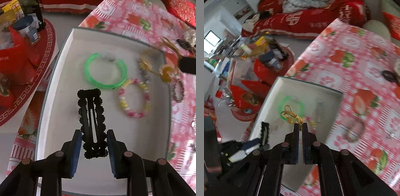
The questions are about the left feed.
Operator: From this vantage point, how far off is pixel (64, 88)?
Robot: 18.8 cm
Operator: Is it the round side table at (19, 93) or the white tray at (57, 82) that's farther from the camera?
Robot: the round side table
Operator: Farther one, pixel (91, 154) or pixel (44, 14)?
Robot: pixel (44, 14)
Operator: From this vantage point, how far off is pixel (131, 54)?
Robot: 22.7 cm
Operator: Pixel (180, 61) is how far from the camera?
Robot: 9.7 cm
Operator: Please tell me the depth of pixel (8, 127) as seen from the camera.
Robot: 33.0 cm
